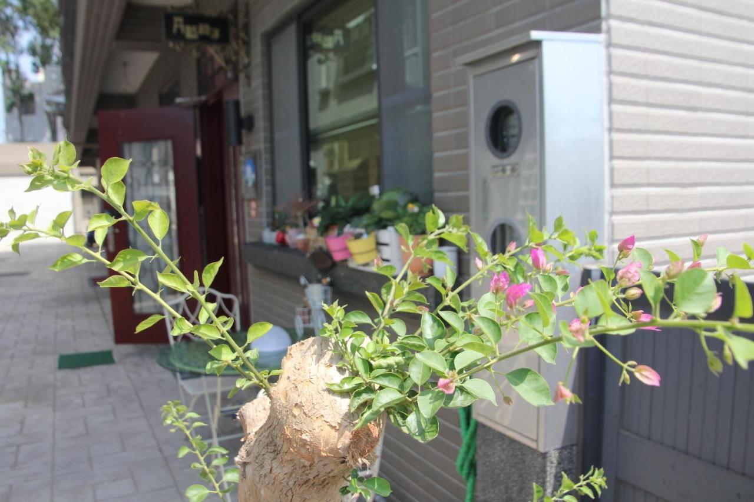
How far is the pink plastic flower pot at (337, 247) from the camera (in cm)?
335.2
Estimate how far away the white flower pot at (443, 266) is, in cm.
265.8
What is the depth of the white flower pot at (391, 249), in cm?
290.6
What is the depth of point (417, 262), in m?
2.691
